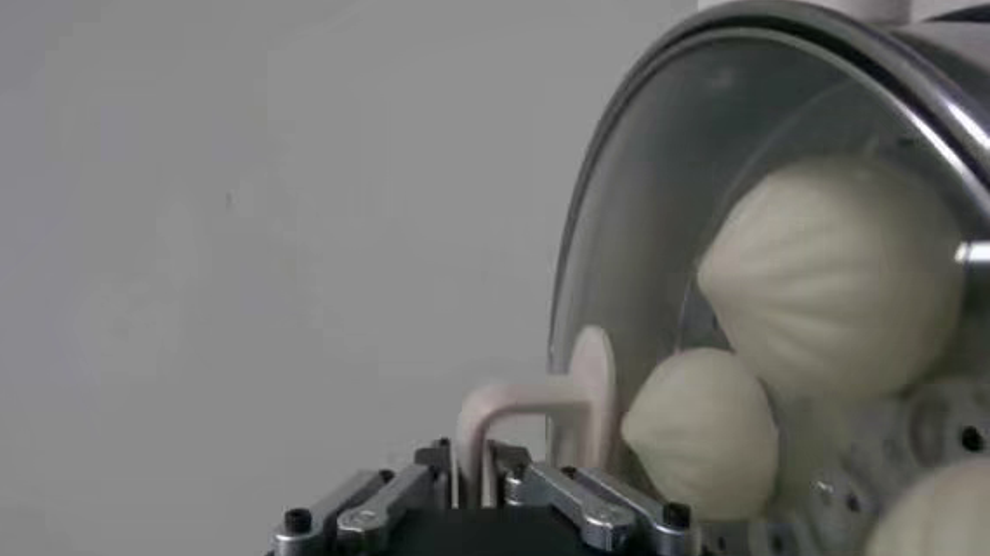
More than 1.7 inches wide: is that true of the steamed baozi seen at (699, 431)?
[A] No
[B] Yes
[B] Yes
